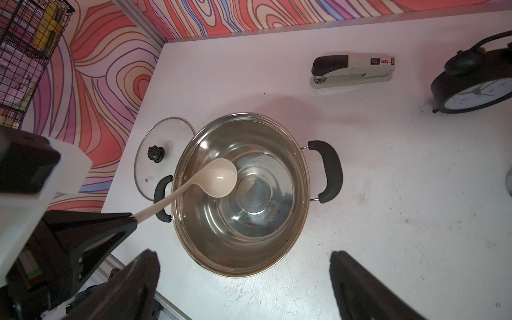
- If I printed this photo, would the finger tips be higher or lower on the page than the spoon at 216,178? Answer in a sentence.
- In the photo, the finger tips appear lower than the spoon at 216,178.
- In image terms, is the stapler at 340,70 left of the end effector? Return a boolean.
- False
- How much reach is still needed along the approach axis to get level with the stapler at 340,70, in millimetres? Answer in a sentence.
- In the pointing direction, the distance still to close between the jaws and the stapler at 340,70 is 338mm.
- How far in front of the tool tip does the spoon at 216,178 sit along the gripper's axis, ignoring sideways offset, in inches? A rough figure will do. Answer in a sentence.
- Ignoring sideways offset, the spoon at 216,178 is ahead of the fingertips along the approach axis by 10in.
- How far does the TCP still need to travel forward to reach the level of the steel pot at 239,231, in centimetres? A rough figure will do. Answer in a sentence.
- The remaining forward travel before the fingers are even with the steel pot at 239,231 is 23cm.
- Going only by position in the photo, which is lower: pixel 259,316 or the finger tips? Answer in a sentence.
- In the photo, pixel 259,316 appears lower than the finger tips.
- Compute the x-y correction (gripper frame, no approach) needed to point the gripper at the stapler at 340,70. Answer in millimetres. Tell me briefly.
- Move the gripper 185mm right and 77mm up.
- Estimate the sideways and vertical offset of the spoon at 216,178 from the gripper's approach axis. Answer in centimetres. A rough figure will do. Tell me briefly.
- You'd move 7cm left and 11cm down.
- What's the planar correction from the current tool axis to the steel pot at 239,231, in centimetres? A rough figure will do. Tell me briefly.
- You'd move 2cm left and 23cm down.
